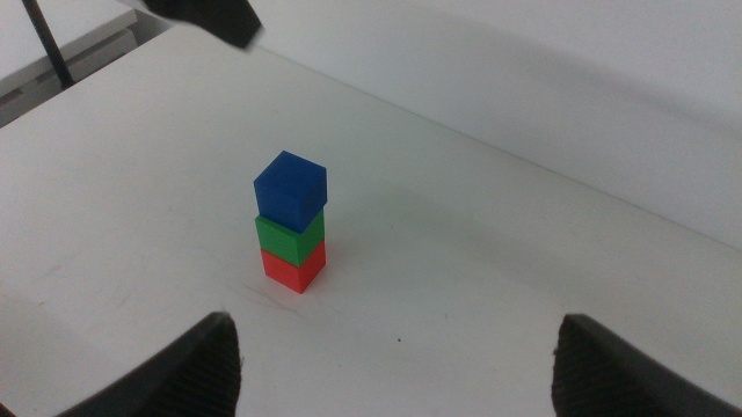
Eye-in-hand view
[INFO] fingertips to the green cube seen at (x=286, y=243) along approach axis: 37.7 cm
[INFO] the blue cube seen at (x=290, y=184) separation from fingertips: 37.1 cm
[INFO] the green cube seen at (x=286, y=243) horizontal side vs hand: left
